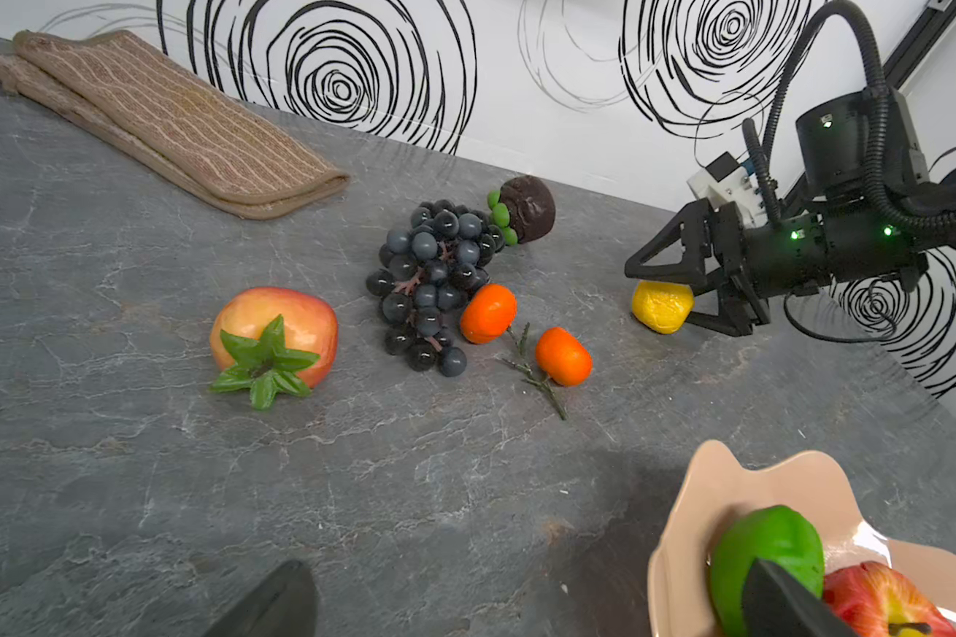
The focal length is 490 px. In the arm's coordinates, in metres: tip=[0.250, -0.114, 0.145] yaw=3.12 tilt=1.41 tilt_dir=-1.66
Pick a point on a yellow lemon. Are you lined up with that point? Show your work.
Yellow lemon: pixel (664, 302)
Where the gripper would land if it went straight down: below the picture
Gap right in the picture ≈ 0.185 m
Gap up in the picture ≈ 0.319 m
Picture right, in the arm's axes = (cos(yaw), sin(yaw)) = (cos(3.12), sin(3.12)) = (-1.000, 0.022)
Picture up, in the arm's axes = (-sin(yaw), cos(yaw)) = (-0.022, -1.000)
Move = gap right × picture right + gap up × picture up = 0.185 × (-1.000, 0.022) + 0.319 × (-0.022, -1.000) = (-0.192, -0.315) m
New position = tip + move = (0.250, -0.114) + (-0.192, -0.315) = (0.058, -0.429) m
Length of the move = √((-0.192)² + (-0.315)²) = 0.369 m
Lined up (within 0.02 m)? 0.369 ≥ 0.02, so no
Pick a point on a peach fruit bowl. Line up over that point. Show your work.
Peach fruit bowl: pixel (722, 490)
Where the gripper would land if it went straight down: below the picture
Gap right in the picture ≈ 0.160 m
Gap up in the picture ≈ 0.118 m
Picture right, in the arm's axes = (cos(yaw), sin(yaw)) = (cos(3.12), sin(3.12)) = (-1.000, 0.022)
Picture up, in the arm's axes = (-sin(yaw), cos(yaw)) = (-0.022, -1.000)
Move = gap right × picture right + gap up × picture up = 0.160 × (-1.000, 0.022) + 0.118 × (-0.022, -1.000) = (-0.163, -0.114) m
New position = tip + move = (0.250, -0.114) + (-0.163, -0.114) = (0.087, -0.228) m
Length of the move = √((-0.163)² + (-0.114)²) = 0.199 m
Lined up before the move (within 0.02 m)? 0.199 ≥ 0.02, so no
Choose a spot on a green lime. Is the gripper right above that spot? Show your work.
Green lime: pixel (771, 533)
Where the gripper would land if it went straight down: below the picture
Gap right in the picture ≈ 0.166 m
Gap up in the picture ≈ 0.087 m
Picture right, in the arm's axes = (cos(yaw), sin(yaw)) = (cos(3.12), sin(3.12)) = (-1.000, 0.022)
Picture up, in the arm's axes = (-sin(yaw), cos(yaw)) = (-0.022, -1.000)
Move = gap right × picture right + gap up × picture up = 0.166 × (-1.000, 0.022) + 0.087 × (-0.022, -1.000) = (-0.168, -0.083) m
New position = tip + move = (0.250, -0.114) + (-0.168, -0.083) = (0.082, -0.197) m
Length of the move = √((-0.168)² + (-0.083)²) = 0.187 m
Lined up (within 0.02 m)? 0.187 ≥ 0.02, so no
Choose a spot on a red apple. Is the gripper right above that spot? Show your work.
Red apple: pixel (873, 597)
Where the gripper would land if it went straight down: below the picture
Gap right in the picture ≈ 0.213 m
Gap up in the picture ≈ 0.064 m
Picture right, in the arm's axes = (cos(yaw), sin(yaw)) = (cos(3.12), sin(3.12)) = (-1.000, 0.022)
Picture up, in the arm's axes = (-sin(yaw), cos(yaw)) = (-0.022, -1.000)
Move = gap right × picture right + gap up × picture up = 0.213 × (-1.000, 0.022) + 0.064 × (-0.022, -1.000) = (-0.214, -0.059) m
New position = tip + move = (0.250, -0.114) + (-0.214, -0.059) = (0.036, -0.173) m
Length of the move = √((-0.214)² + (-0.059)²) = 0.222 m
Lined up (within 0.02 m)? 0.222 ≥ 0.02, so no
